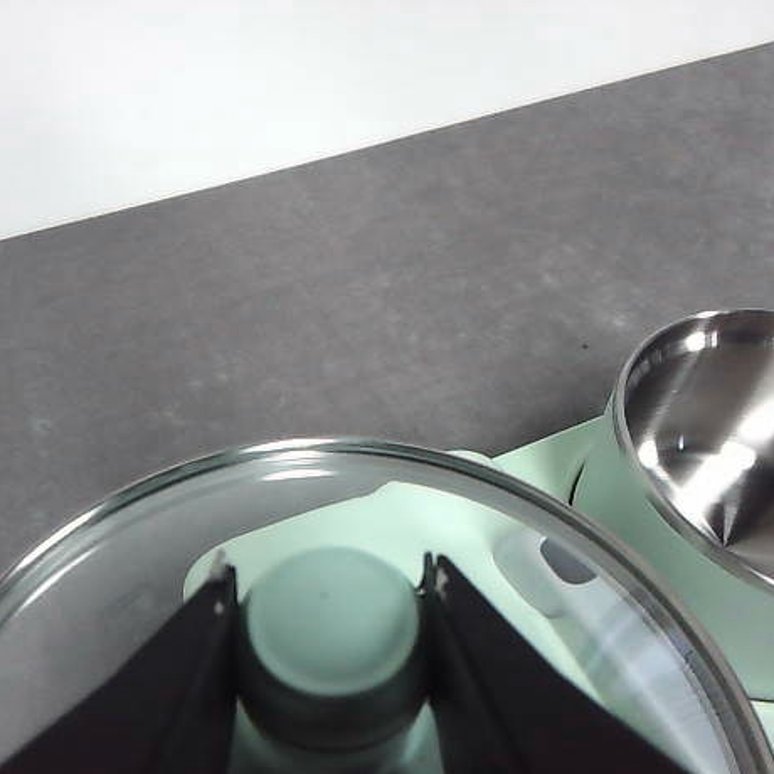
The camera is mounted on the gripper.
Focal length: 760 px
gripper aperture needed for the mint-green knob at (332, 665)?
Maybe 26 millimeters.

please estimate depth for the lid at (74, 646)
It's roughly 163 millimeters from the lens.

